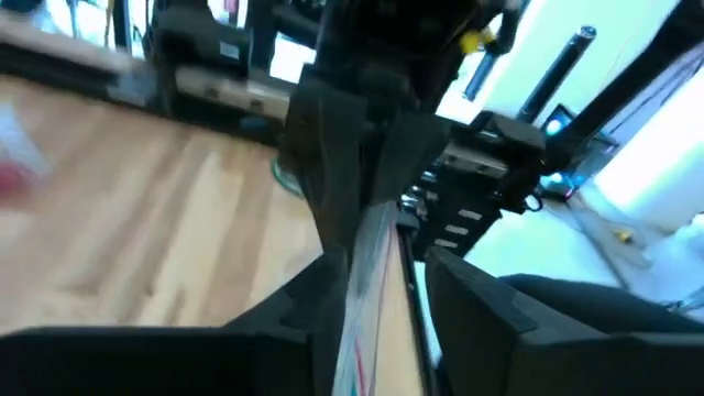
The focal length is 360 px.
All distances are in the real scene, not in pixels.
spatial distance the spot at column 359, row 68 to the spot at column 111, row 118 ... 18.4 in
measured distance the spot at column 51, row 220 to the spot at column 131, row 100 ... 9.2 in
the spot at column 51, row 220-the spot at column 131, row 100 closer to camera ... the spot at column 51, row 220
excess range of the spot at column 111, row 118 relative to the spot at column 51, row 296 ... 7.1 in
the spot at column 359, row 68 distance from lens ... 6.5 in
